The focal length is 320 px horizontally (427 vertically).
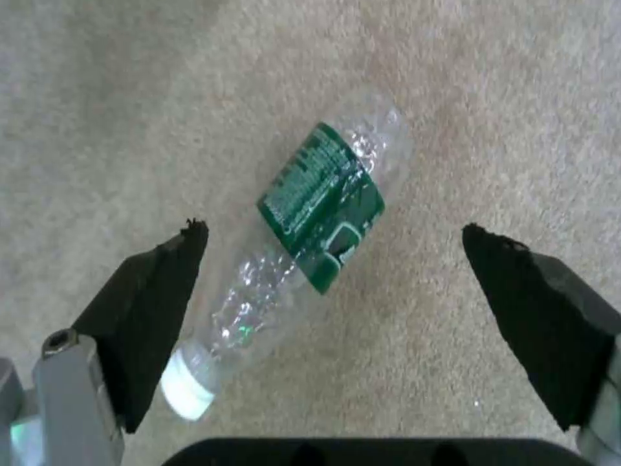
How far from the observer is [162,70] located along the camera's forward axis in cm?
21.4

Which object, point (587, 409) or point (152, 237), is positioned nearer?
point (587, 409)

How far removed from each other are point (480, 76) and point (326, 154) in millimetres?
171

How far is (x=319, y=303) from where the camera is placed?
0.765 ft

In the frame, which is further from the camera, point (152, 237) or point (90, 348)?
point (152, 237)

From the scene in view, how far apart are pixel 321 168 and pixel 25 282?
0.645ft

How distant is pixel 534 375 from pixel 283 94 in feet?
0.638

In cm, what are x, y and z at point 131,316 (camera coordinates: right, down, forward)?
(-4.5, 1.5, 7.9)

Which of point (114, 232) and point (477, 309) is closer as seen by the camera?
point (114, 232)

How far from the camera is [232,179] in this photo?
223 millimetres

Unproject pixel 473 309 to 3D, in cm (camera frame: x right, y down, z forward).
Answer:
(13.2, 4.6, 25.7)

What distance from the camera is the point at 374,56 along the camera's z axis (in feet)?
0.794

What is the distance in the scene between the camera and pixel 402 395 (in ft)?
0.807

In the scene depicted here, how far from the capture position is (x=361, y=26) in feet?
0.788

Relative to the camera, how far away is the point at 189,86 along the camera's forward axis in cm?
21.8

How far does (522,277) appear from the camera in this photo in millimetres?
94

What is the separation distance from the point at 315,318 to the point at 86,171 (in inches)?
6.78

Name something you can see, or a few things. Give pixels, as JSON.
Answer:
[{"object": "clear bottle", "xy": [304, 239]}]
